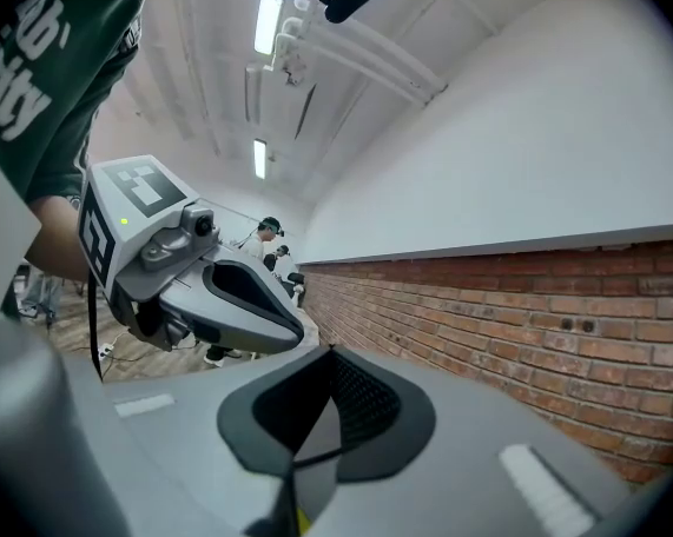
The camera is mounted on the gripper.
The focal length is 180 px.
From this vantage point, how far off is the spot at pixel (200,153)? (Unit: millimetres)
3391 mm

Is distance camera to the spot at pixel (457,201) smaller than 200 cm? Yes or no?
yes

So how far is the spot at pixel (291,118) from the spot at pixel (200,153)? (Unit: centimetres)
346 cm

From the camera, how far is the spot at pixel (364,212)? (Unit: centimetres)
159 cm

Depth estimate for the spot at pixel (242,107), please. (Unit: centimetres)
210 cm

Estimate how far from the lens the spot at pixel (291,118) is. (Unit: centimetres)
180 cm

